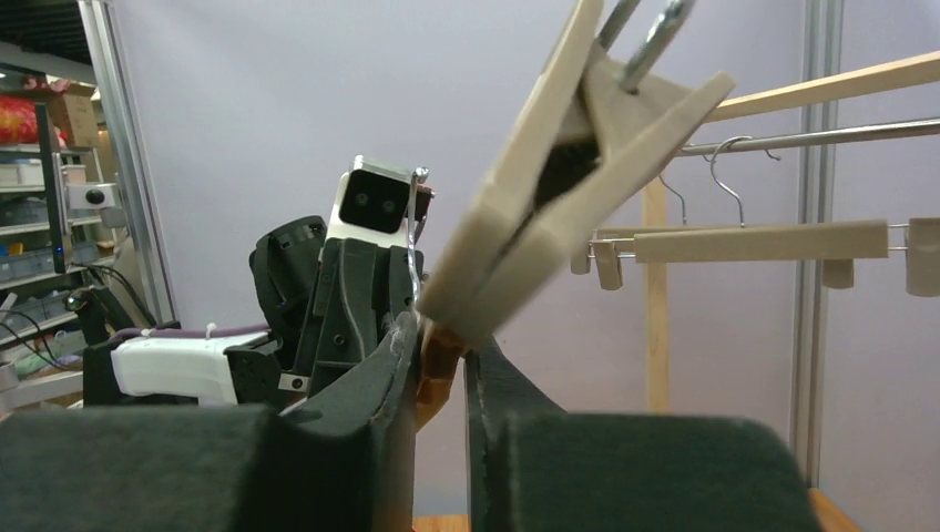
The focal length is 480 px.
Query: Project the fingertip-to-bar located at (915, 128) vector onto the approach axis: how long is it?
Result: ~15.2 cm
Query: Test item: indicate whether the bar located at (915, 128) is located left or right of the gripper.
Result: right
